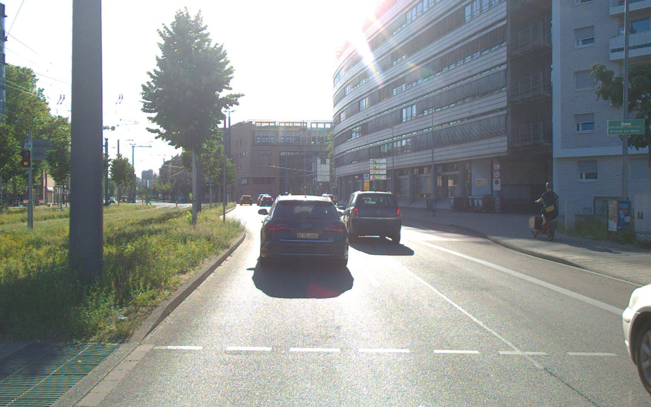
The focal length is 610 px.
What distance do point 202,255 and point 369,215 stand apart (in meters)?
7.64

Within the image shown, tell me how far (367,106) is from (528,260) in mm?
65227

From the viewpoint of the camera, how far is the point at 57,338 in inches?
253

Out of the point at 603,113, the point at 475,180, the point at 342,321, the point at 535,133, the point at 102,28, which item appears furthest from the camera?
the point at 475,180

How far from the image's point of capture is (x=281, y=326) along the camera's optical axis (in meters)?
7.32

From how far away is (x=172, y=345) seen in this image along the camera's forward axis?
253 inches

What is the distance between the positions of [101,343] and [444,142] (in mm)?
52416

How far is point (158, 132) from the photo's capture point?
1800cm

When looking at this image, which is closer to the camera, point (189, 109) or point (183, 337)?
point (183, 337)

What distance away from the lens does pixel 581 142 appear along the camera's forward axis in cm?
4086

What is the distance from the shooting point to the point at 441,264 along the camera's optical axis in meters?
14.1

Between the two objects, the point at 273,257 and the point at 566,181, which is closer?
the point at 273,257

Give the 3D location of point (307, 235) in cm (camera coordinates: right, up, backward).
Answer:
(-34, -57, -1149)

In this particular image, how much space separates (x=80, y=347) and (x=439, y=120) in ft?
176

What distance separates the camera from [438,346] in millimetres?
6523

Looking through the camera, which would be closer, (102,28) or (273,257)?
(102,28)

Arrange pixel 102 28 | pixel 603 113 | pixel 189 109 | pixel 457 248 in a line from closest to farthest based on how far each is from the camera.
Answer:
pixel 102 28 → pixel 189 109 → pixel 457 248 → pixel 603 113

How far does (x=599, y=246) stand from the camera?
17.3m

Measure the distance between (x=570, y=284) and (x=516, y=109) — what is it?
37.2 m

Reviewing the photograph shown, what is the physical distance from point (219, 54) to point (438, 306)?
11.7 meters

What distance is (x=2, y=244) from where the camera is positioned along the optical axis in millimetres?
16320

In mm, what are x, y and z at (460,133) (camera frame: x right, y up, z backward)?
(11879, 5867, -53600)

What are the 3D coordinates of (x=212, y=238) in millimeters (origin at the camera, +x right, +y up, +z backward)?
(-2814, -841, -15208)
